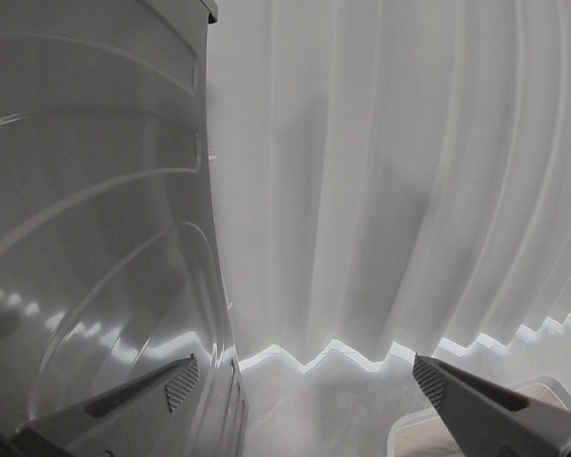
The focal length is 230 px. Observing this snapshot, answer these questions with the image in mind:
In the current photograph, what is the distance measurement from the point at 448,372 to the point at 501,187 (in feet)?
1.802

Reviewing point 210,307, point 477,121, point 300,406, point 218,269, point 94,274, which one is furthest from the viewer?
point 300,406

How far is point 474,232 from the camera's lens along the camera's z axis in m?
0.461

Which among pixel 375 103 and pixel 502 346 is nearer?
pixel 375 103

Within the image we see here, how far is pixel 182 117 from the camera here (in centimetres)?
20.2

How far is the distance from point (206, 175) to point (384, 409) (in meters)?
0.713

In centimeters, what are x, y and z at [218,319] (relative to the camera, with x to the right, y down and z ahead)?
(-10.1, 13.3, 32.4)

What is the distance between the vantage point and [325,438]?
0.443 meters

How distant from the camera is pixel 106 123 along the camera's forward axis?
111 mm

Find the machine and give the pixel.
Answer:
[33,213]

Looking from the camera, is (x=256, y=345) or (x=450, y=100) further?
(x=256, y=345)

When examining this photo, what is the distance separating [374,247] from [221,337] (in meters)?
0.404

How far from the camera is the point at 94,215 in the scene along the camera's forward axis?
110 millimetres

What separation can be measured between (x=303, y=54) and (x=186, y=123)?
0.298m

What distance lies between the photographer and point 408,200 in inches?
18.09

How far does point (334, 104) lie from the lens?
373 millimetres

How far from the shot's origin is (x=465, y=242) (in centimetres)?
48.1

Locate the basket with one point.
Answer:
(399, 454)

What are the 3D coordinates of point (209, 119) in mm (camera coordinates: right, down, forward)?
(-134, -190, 381)
